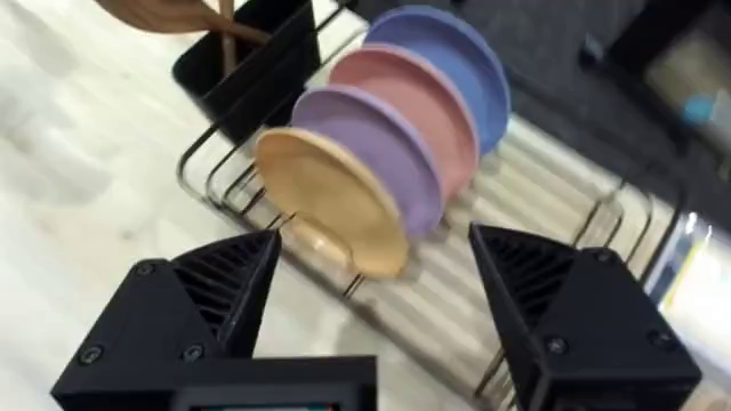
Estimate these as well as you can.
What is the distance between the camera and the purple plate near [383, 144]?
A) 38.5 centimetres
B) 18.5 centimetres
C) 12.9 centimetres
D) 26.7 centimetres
A) 38.5 centimetres
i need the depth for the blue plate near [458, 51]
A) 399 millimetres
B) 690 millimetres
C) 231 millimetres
A) 399 millimetres
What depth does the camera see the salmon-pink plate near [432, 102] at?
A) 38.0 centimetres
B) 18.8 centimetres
A) 38.0 centimetres
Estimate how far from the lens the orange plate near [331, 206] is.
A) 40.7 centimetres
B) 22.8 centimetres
A) 40.7 centimetres
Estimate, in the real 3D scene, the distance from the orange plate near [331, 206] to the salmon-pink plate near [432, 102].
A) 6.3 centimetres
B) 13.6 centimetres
B) 13.6 centimetres
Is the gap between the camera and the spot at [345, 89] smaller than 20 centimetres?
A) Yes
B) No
B) No
